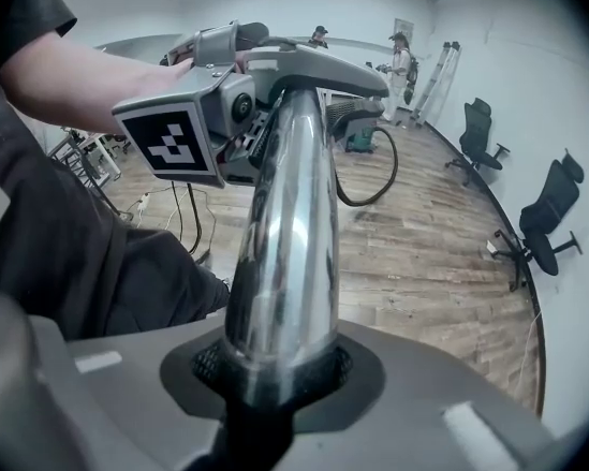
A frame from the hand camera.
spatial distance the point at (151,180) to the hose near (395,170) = 8.9 feet
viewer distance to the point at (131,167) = 5.3 feet
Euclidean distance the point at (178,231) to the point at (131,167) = 6.3 feet
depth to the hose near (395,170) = 5.0 feet
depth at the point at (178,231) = 3.5 feet
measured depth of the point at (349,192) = 4.3 feet
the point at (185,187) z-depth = 4.3 feet
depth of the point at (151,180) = 4.6 feet
